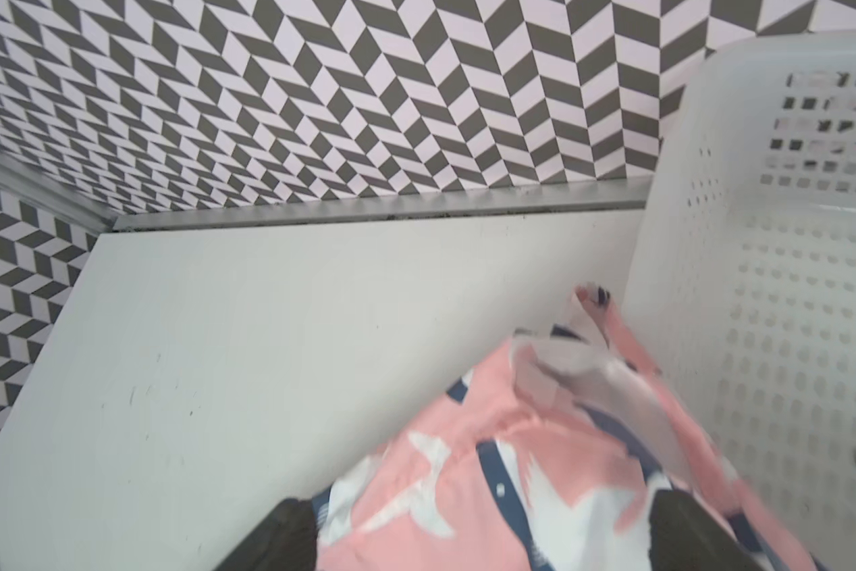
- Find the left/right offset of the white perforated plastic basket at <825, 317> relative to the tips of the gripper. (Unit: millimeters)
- Right by 231 mm
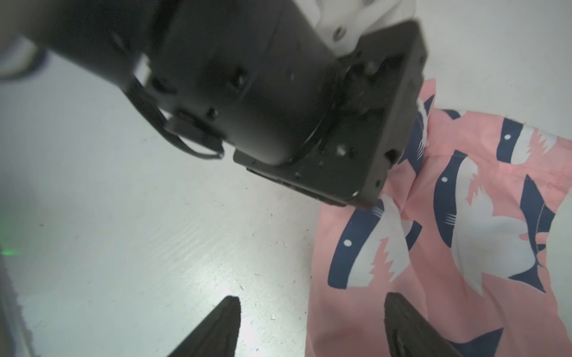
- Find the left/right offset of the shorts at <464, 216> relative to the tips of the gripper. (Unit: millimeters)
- Right by 141 mm
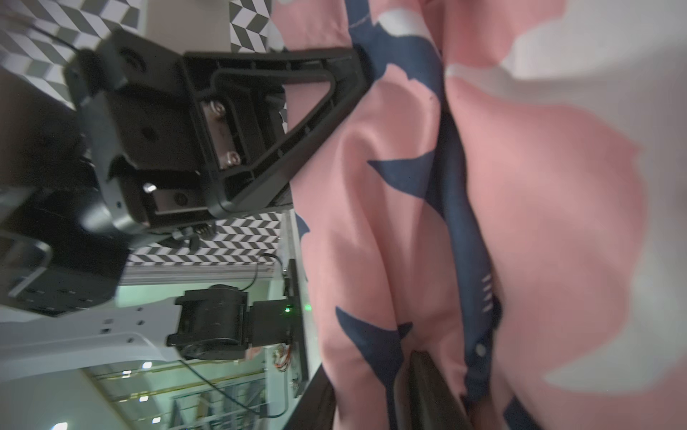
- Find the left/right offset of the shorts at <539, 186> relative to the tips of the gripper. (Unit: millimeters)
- Right by 37 mm
